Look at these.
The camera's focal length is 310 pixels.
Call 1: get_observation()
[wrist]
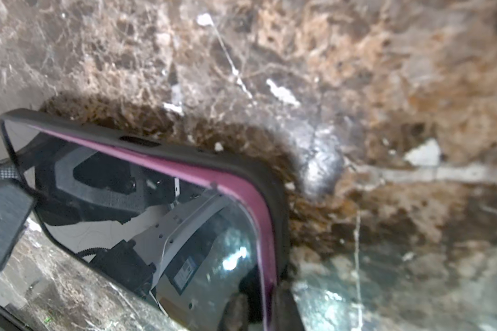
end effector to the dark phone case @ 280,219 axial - 0.5 centimetres
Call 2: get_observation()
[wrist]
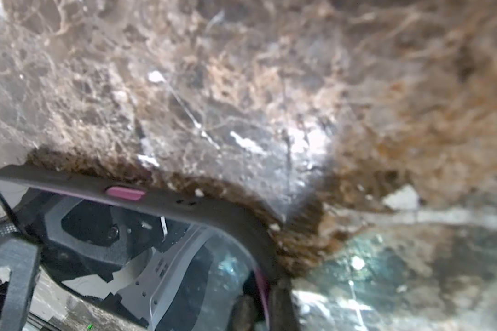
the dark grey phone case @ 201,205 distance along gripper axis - 1.2 centimetres
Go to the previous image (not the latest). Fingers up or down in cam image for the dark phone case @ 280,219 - up
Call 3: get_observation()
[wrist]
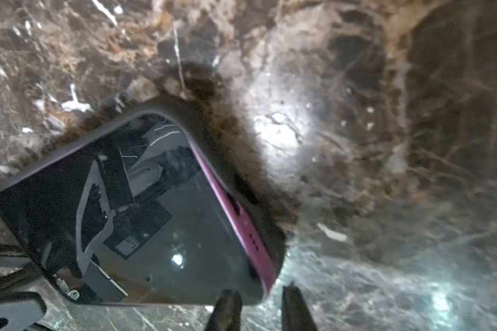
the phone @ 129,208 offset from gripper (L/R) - left 4.7 centimetres
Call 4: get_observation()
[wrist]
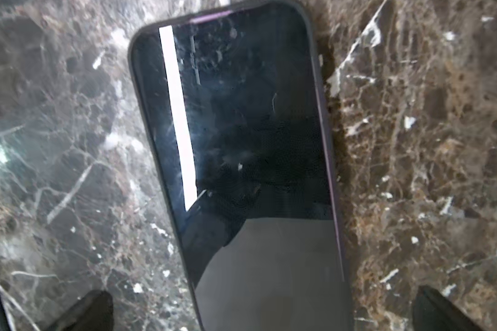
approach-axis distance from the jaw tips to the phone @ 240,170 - 5.3 centimetres
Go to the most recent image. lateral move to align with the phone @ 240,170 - left 0.8 centimetres
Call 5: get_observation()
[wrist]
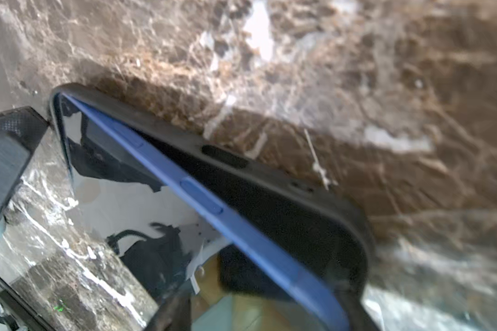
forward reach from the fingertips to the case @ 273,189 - 1.5 centimetres
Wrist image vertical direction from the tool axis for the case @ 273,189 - up
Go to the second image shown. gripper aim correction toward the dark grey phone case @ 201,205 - left 1.7 centimetres, up 2.6 centimetres
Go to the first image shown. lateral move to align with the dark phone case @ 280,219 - right 0.6 centimetres
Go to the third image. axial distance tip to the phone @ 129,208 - 2.7 centimetres
